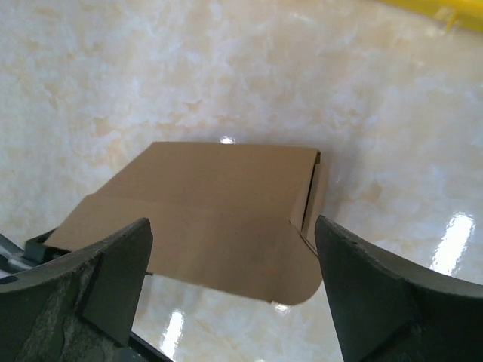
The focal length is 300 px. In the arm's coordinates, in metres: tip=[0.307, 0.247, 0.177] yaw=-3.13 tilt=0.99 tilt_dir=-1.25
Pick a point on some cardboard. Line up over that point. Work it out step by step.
Cardboard: pixel (232, 210)
Going straight down, the gripper lands at: (261, 218)
Gap right in the picture ~ -0.023 m
Gap up in the picture ~ 0.004 m
Picture right, in the arm's axes = (cos(yaw), sin(yaw)) = (cos(-3.13), sin(-3.13)) = (-1.000, -0.012)
Picture up, in the arm's axes = (-sin(yaw), cos(yaw)) = (0.012, -1.000)
Move = gap right * picture right + gap up * picture up = -0.023 * (-1.000, -0.012) + 0.004 * (0.012, -1.000) = (0.023, -0.004) m
New position = tip + move = (0.307, 0.247) + (0.023, -0.004) = (0.330, 0.243) m
Distance to move = sqrt(0.023**2 + (-0.004)**2) = 0.023 m
Already lined up (within 0.02 m)? 0.023 >= 0.02, so no
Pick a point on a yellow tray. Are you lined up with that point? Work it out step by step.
Yellow tray: pixel (462, 13)
Going straight down, the gripper lands at: (261, 218)
Gap right in the picture ~ 0.124 m
Gap up in the picture ~ 0.143 m
Picture right, in the arm's axes = (cos(yaw), sin(yaw)) = (cos(-3.13), sin(-3.13)) = (-1.000, -0.012)
Picture up, in the arm's axes = (-sin(yaw), cos(yaw)) = (0.012, -1.000)
Move = gap right * picture right + gap up * picture up = 0.124 * (-1.000, -0.012) + 0.143 * (0.012, -1.000) = (-0.122, -0.144) m
New position = tip + move = (0.307, 0.247) + (-0.122, -0.144) = (0.185, 0.103) m
Distance to move = sqrt((-0.122)**2 + (-0.144)**2) = 0.189 m
Lined up (within 0.02 m)? 0.189 >= 0.02, so no
